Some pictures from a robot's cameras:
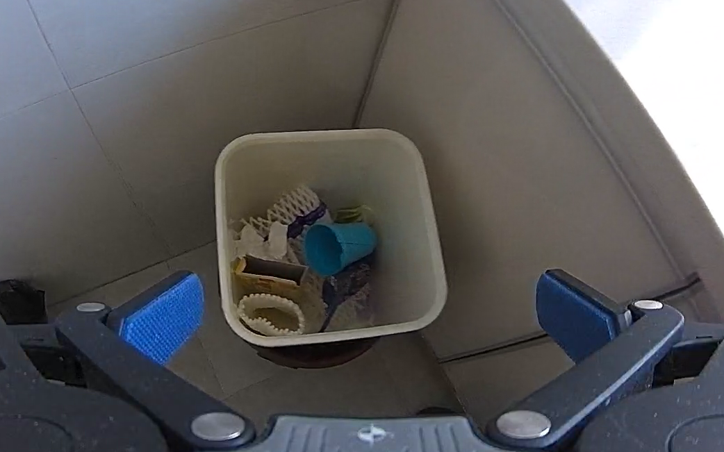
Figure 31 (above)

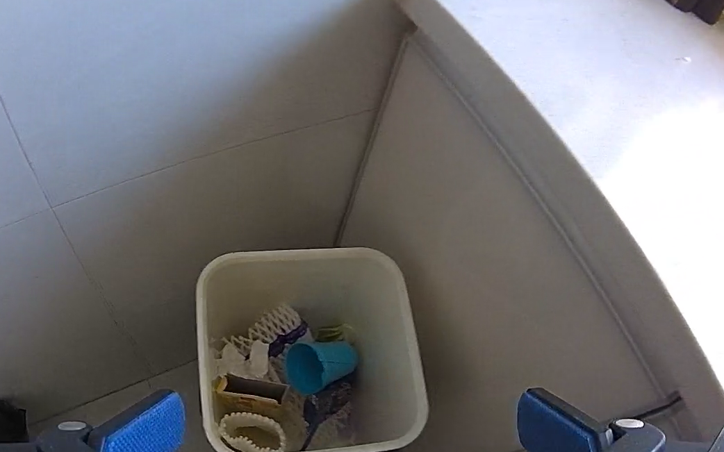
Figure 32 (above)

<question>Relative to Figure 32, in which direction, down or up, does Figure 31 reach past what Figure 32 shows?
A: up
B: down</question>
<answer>B</answer>
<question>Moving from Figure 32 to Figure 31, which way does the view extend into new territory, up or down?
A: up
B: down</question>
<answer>B</answer>
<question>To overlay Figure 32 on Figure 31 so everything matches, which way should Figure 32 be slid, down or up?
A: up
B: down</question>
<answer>A</answer>
